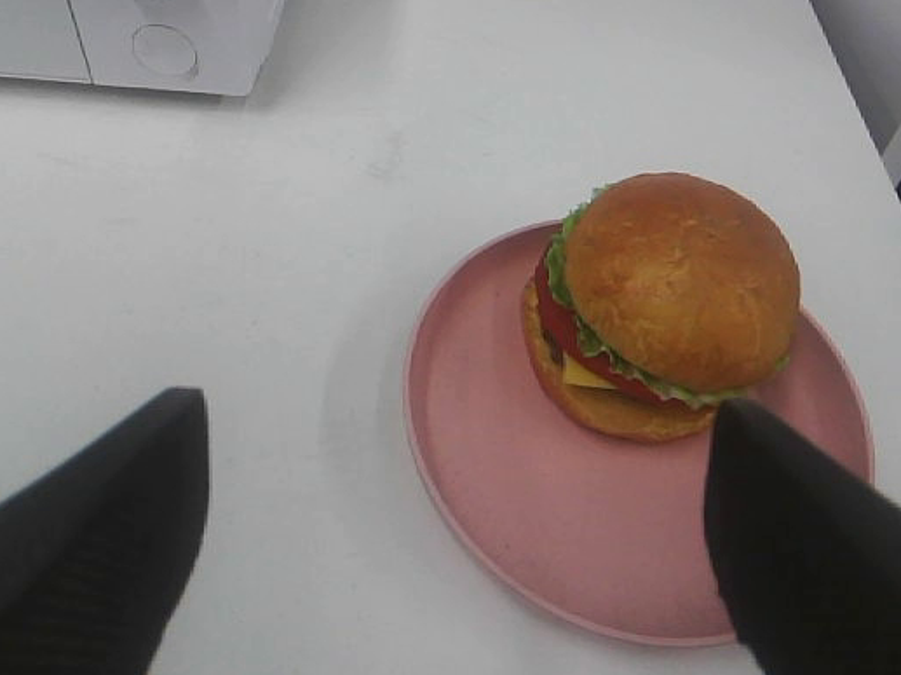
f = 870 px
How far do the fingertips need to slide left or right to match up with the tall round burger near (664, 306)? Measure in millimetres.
77 mm to the right.
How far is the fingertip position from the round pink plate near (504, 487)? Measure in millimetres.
247 mm.
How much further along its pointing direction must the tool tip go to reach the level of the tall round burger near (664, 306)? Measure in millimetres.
192 mm.
